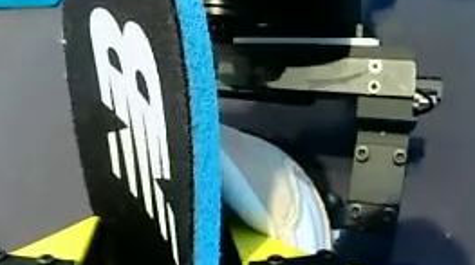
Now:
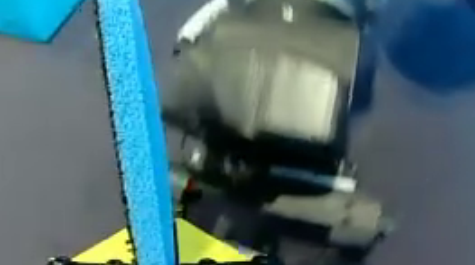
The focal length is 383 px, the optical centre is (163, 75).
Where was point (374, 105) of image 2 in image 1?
[398, 0]
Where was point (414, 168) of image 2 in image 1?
[455, 62]
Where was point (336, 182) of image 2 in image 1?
[353, 42]
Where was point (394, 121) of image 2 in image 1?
[423, 16]
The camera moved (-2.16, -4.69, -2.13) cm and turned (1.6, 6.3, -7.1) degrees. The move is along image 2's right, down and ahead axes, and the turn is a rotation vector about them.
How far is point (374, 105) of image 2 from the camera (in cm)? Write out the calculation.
Match in image 1: (398, 0)
Lens distortion: too large to triangulate
Depth ≈ 25.9 cm
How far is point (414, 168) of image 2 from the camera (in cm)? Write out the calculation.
Match in image 1: (455, 62)
Lens distortion: too large to triangulate
Depth ≈ 21.8 cm
